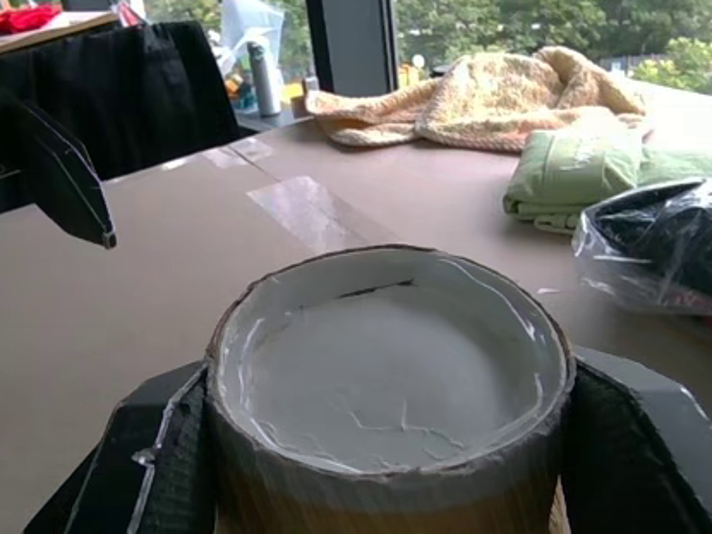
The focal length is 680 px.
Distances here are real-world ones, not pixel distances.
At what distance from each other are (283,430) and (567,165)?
401mm

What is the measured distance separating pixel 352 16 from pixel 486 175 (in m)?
0.554

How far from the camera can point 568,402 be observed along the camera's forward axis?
8.5 centimetres

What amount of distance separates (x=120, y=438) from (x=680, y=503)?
0.057m

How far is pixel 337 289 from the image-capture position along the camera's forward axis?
11.0 cm

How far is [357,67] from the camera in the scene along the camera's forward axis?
104.8cm

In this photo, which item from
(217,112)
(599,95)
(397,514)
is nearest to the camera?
(397,514)

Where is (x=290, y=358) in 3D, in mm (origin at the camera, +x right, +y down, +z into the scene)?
(-9, 13, 97)

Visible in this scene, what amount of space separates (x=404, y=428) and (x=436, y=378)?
0.036 feet

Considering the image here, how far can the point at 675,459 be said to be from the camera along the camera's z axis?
66mm

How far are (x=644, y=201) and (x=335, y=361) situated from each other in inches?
11.51

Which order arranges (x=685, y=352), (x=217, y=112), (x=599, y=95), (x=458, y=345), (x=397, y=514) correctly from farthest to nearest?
1. (x=217, y=112)
2. (x=599, y=95)
3. (x=685, y=352)
4. (x=458, y=345)
5. (x=397, y=514)

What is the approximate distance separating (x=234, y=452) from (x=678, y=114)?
591mm

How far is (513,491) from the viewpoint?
7.9 cm

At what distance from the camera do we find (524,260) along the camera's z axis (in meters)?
0.440

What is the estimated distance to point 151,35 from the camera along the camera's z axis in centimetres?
92.0

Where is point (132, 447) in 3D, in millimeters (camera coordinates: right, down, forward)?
(-24, 20, 72)

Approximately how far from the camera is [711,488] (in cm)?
6.3

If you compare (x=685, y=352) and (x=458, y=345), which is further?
(x=685, y=352)

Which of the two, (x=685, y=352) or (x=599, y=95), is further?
(x=599, y=95)

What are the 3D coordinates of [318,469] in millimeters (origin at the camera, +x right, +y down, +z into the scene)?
(-4, 23, 75)

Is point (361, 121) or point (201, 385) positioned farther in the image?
point (361, 121)

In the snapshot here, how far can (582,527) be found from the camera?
8.6 centimetres
